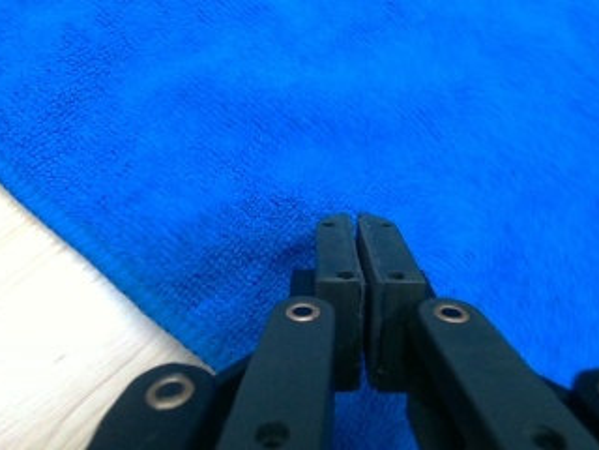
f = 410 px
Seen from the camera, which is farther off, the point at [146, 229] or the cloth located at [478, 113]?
The cloth located at [478, 113]

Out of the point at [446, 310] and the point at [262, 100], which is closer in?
The point at [446, 310]

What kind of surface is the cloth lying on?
It is lying on a light-coloured surface with a wood grain.

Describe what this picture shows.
A black robotic gripper with its two fingers together is over a fuzzy bright blue cloth, with a pale wood-grain surface showing at the lower left.

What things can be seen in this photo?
A blue cloth, a pale wood-grain surface and a black gripper are in view.

